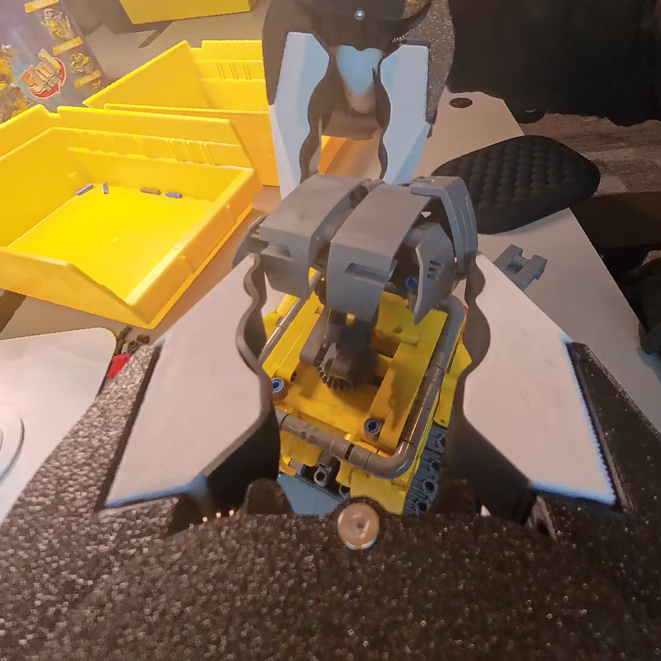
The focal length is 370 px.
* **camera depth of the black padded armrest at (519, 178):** 366 millimeters
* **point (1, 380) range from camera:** 356 millimeters
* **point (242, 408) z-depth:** 78 millimeters
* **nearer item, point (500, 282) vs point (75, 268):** point (500, 282)
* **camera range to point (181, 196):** 479 millimeters
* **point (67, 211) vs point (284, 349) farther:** point (67, 211)
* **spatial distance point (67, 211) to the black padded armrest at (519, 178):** 561 millimeters
